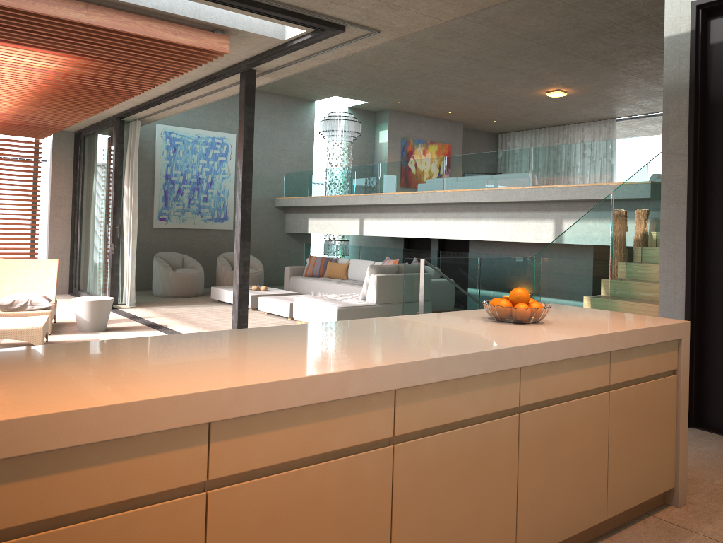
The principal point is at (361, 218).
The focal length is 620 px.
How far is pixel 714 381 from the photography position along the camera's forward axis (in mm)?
4329

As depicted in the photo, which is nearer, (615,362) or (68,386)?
(68,386)

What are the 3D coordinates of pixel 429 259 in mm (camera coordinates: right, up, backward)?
(859, -504, -7863)

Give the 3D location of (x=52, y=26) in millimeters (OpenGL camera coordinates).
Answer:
(-2344, 1459, -4734)

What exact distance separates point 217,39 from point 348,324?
3.39 metres

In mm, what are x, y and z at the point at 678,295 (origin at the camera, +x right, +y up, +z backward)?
(2239, -541, -4403)

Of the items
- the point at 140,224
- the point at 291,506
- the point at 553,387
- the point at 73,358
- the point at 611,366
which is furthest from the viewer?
the point at 140,224

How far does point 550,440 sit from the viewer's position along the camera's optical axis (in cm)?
242

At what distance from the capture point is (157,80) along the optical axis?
635cm

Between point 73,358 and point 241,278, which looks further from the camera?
point 241,278

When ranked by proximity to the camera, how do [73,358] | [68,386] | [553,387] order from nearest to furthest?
[68,386] → [73,358] → [553,387]

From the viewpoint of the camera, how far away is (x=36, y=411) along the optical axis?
1318mm

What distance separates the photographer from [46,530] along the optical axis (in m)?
1.34

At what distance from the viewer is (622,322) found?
297cm

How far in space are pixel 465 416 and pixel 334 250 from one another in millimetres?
11431

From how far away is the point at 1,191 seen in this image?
1636 centimetres

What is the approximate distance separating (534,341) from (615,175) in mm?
6067

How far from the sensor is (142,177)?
12.2m

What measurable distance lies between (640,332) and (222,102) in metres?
11.6

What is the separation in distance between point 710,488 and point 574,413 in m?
1.40

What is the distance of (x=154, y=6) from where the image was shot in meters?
4.78

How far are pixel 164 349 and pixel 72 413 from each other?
67 cm

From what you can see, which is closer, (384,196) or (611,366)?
(611,366)
